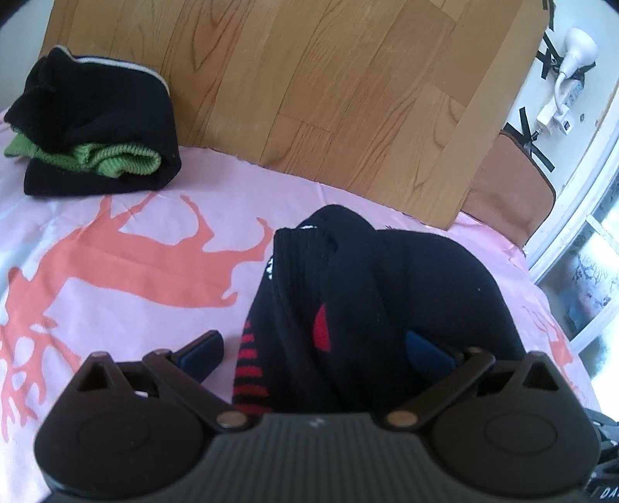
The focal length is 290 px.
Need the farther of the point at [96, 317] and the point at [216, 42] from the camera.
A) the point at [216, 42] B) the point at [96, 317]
A
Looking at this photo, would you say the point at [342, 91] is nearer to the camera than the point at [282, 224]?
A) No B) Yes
A
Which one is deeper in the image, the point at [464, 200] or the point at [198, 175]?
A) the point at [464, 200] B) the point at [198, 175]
A
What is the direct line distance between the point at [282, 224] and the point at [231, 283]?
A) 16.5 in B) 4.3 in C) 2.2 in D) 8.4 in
B
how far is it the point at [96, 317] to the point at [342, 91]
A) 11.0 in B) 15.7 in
B
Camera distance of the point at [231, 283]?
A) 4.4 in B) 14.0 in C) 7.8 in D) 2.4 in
C
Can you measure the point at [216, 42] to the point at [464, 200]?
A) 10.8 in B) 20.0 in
B
